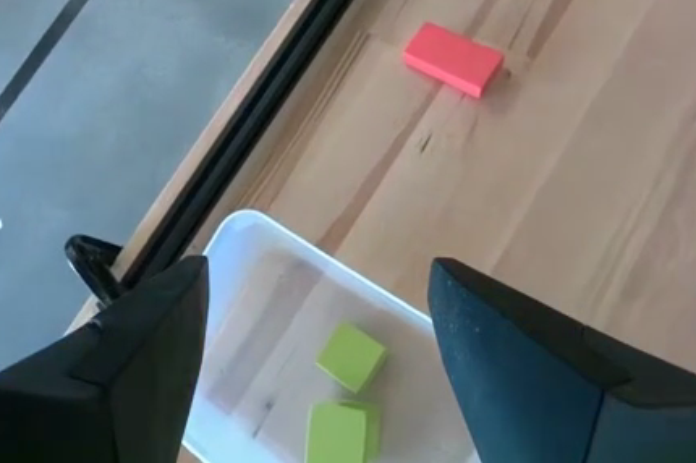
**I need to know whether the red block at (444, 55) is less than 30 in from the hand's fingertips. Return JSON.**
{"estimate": true}

